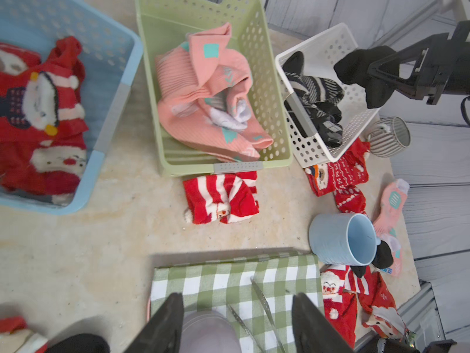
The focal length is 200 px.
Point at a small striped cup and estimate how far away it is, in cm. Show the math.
Pixel: (392, 136)
Opposite edges: (379, 120), (395, 154)
Apparent size = sqrt((395 - 379)**2 + (154 - 120)**2) = 38 px
Real size ~ 9.7 cm
Distance from the camera = focal length * real size / apparent size = 200 * 9.7 / 38 = 51.1 cm
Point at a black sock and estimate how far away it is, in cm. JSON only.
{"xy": [352, 66], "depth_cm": 32.6}
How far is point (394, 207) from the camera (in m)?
0.570
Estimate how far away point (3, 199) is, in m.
0.165
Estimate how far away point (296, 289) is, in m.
0.370
